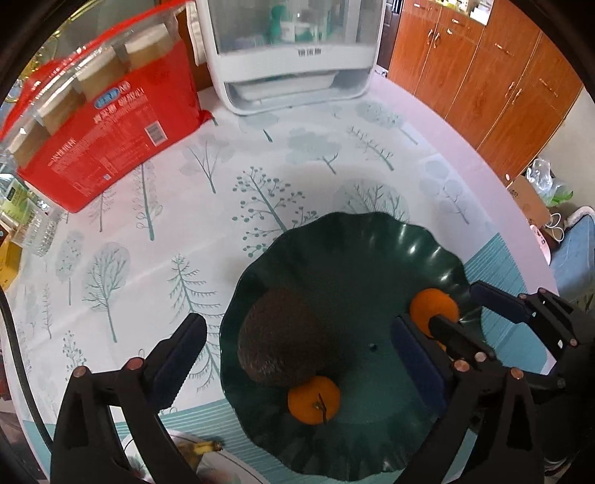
Estimate the true distance between the point at x=132, y=146 and the point at x=401, y=385.
Answer:
about 42.1 cm
Estimate the true distance between the point at x=483, y=212 and the point at x=288, y=118.
Answer:
about 31.4 cm
Estimate the true distance between the point at x=400, y=99 and the point at x=447, y=138.
Answer:
about 12.0 cm
Is the camera closer to the point at x=173, y=231 than to the point at x=401, y=385? Yes or no?
Answer:
no
How far away from the viewer does the point at x=132, y=146 sit?
Answer:
about 23.3 cm
Need to know the nearer one: the point at x=483, y=212 or the point at x=400, y=99.
Answer:
the point at x=483, y=212
